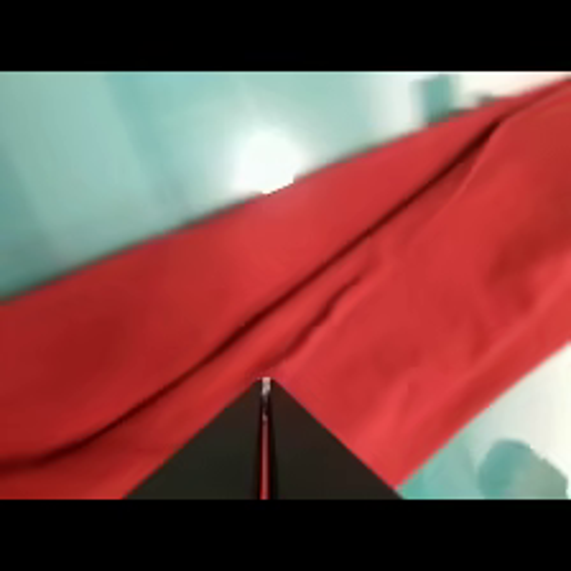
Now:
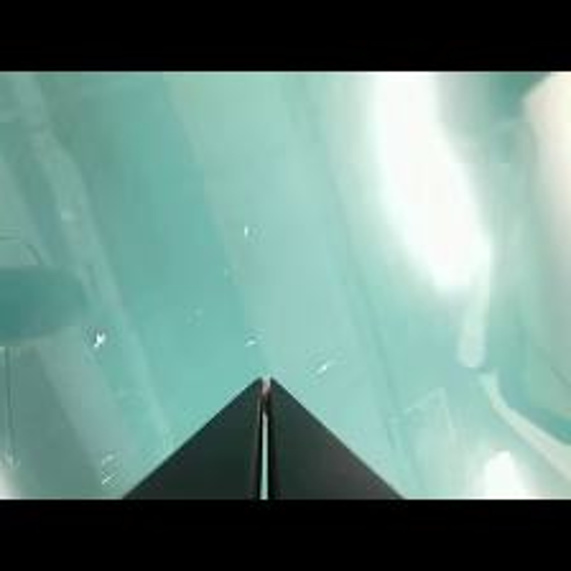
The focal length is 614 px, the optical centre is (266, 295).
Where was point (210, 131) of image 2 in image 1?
out of view
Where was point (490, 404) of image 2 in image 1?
out of view
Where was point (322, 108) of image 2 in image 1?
out of view
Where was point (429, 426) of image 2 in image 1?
out of view
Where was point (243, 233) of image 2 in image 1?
out of view
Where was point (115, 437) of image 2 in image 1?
out of view
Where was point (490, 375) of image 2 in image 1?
out of view
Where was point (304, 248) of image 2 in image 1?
out of view
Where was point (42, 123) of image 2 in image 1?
out of view
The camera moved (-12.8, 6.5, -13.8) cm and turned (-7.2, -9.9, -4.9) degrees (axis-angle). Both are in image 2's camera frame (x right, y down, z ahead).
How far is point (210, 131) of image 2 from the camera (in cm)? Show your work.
Same point in image 1: out of view, so can't triangulate
Depth by eye ≈ 32.9 cm
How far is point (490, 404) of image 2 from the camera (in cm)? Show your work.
Same point in image 1: out of view, so can't triangulate
Depth by eye ≈ 44.4 cm
